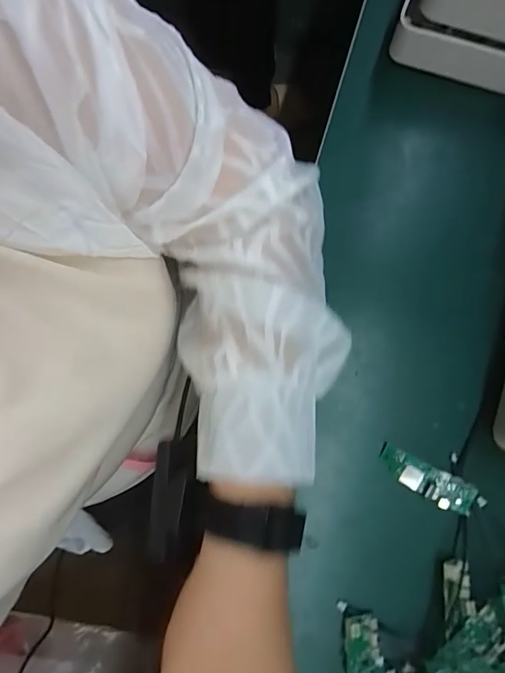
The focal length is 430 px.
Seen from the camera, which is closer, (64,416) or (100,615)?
(64,416)

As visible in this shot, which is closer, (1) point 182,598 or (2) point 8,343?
(2) point 8,343

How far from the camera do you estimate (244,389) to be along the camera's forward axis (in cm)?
24.5

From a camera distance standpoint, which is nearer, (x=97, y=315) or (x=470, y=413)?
(x=97, y=315)

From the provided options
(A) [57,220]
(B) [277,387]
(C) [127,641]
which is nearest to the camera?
(A) [57,220]

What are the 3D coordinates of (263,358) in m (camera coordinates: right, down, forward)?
(0.006, 0.011, 0.243)

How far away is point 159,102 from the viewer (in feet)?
0.612

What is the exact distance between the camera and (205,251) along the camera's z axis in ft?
0.837

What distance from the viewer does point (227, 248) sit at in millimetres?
248

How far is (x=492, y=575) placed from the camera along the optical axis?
0.322 metres

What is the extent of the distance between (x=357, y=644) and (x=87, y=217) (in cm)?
33.3

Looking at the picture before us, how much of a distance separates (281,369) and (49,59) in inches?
6.97

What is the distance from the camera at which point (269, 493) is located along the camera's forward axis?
0.763 feet

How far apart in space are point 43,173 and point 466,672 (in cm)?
38.4

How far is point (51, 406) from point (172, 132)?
0.490 feet

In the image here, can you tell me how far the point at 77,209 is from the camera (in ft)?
0.578

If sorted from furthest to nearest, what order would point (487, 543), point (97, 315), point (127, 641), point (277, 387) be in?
point (127, 641)
point (487, 543)
point (277, 387)
point (97, 315)

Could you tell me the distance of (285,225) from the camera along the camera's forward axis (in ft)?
0.816

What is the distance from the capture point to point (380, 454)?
1.118 feet

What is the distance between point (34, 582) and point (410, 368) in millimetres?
523

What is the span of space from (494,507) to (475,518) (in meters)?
0.017

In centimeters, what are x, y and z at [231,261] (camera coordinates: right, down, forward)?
(-1.3, -4.6, 24.8)

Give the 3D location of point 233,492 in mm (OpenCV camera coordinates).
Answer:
(-11, 82, 235)
